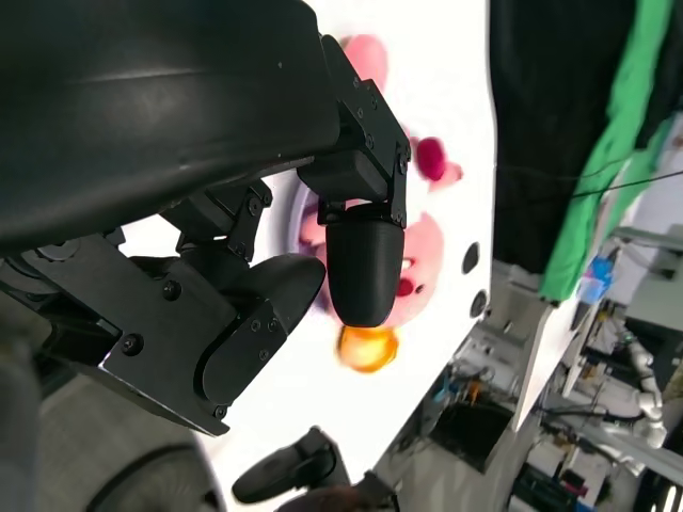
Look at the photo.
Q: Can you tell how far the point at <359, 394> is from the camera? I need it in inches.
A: Approximately 23.1 in.
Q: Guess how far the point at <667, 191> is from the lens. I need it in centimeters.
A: Its depth is about 186.7 cm.
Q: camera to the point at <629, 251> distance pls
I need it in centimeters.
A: Roughly 155.6 cm from the viewpoint.
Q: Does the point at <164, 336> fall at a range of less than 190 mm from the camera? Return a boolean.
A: true
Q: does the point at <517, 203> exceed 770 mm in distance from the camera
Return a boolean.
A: true
